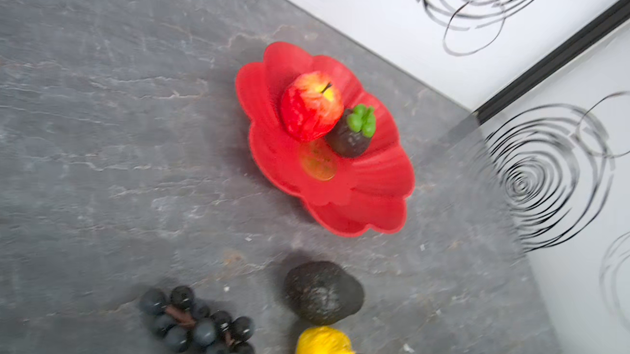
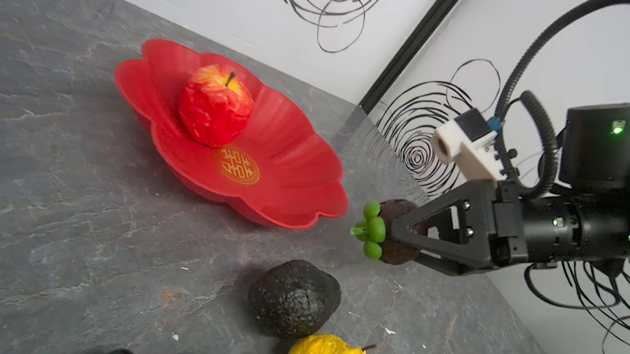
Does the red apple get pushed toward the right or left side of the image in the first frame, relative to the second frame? right
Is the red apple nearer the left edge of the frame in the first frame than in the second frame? no
